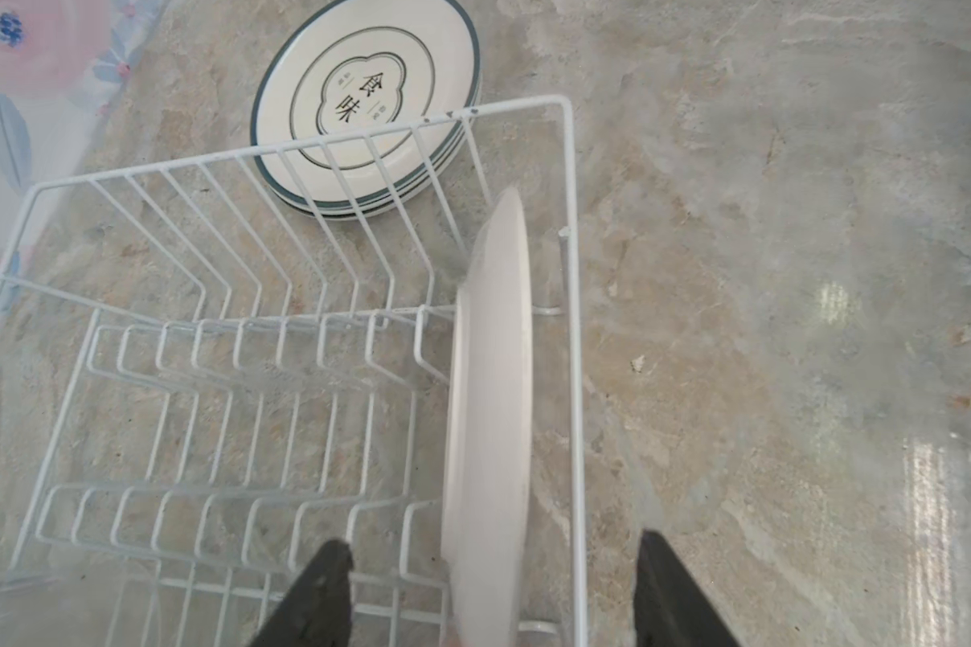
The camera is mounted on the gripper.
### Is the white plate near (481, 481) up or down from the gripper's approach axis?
down

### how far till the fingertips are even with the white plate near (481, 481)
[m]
0.042

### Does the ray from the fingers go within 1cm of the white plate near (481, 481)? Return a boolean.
false

